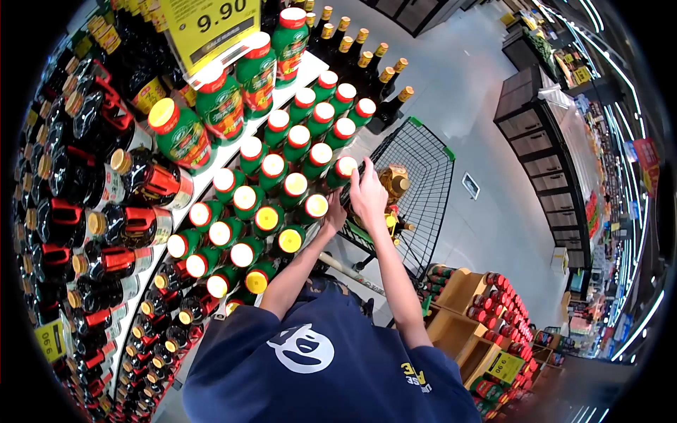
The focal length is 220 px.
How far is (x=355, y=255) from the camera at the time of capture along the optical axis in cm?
163.6

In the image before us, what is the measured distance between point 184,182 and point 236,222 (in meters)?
0.17

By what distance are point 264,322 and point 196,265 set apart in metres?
0.24

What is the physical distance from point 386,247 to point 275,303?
0.852ft

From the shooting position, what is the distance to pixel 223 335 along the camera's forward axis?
0.24 meters

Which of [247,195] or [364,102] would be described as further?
[364,102]

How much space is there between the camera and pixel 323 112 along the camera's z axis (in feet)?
1.70

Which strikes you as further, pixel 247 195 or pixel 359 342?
pixel 247 195

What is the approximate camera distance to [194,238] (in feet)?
1.48

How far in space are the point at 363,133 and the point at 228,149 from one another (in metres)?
0.51

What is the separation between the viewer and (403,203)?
131.8 cm

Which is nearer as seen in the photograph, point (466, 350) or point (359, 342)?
point (359, 342)

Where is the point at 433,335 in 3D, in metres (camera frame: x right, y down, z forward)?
(0.604, 0.836, 1.194)

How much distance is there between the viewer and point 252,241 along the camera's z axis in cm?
48.2

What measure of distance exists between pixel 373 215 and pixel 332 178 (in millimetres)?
171

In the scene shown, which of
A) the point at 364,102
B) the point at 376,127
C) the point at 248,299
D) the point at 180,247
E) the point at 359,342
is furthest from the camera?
the point at 376,127

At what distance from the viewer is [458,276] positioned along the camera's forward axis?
144.5 cm

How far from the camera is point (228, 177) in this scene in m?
0.44

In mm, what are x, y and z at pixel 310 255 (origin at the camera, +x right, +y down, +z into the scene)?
(-83, 110, 527)

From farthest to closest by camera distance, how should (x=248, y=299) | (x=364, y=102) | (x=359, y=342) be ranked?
(x=364, y=102)
(x=248, y=299)
(x=359, y=342)

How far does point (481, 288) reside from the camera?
1194mm

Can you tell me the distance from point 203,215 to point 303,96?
15.15 inches

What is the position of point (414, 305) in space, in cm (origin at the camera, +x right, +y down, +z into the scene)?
(14.9, 19.9, 41.2)
